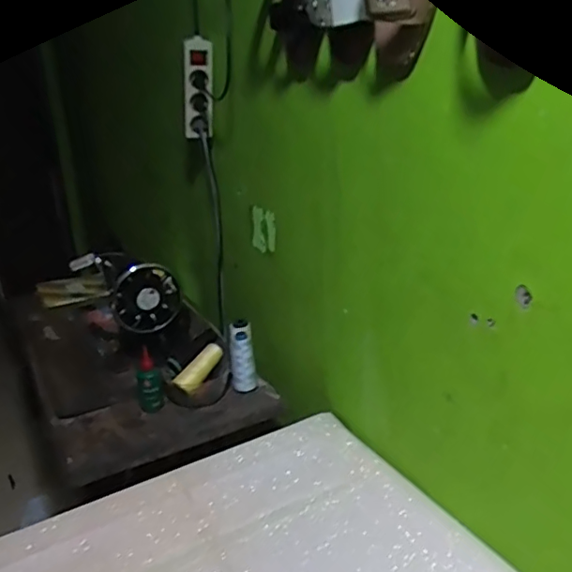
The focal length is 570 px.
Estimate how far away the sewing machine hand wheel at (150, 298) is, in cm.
111.1
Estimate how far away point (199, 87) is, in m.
1.058
